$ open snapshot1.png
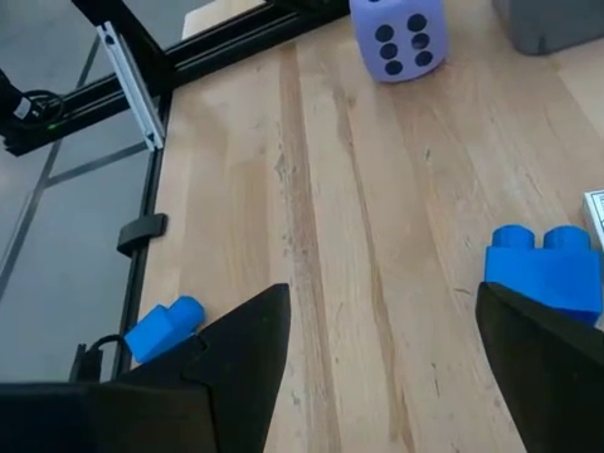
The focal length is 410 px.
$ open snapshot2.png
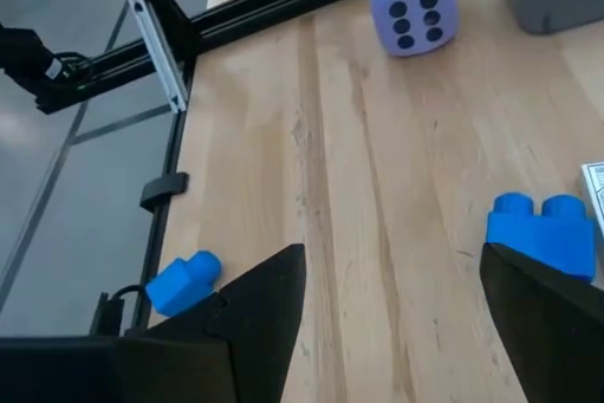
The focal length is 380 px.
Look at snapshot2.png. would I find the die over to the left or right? right
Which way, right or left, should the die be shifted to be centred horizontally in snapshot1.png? left
